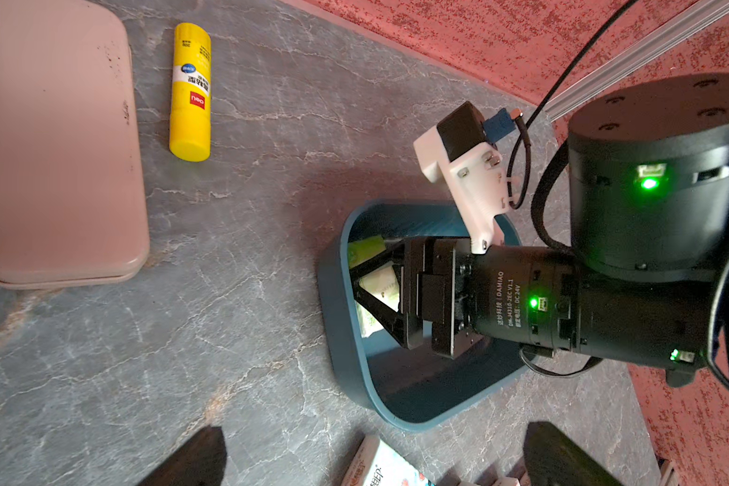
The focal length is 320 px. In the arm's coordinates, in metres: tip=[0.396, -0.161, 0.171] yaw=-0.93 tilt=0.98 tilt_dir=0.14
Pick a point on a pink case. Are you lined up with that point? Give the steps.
Pink case: at (50, 152)
Going straight down, the gripper lands at: (241, 409)
Gap right in the picture ≈ -0.122 m
Gap up in the picture ≈ 0.124 m
Picture right, in the arm's axes = (cos(yaw), sin(yaw)) = (cos(-0.93), sin(-0.93)) = (0.598, -0.802)
Picture up, in the arm's axes = (-sin(yaw), cos(yaw)) = (0.802, 0.598)
Move = gap right · picture right + gap up · picture up = -0.122 · (0.598, -0.802) + 0.124 · (0.802, 0.598) = (0.026, 0.172) m
Target = tip + move = (0.396, -0.161) + (0.026, 0.172) = (0.422, 0.011) m
Length of the move = √(0.026² + 0.172²) = 0.174 m
Lined up (within 0.02 m)? 0.174 ≥ 0.02, so no
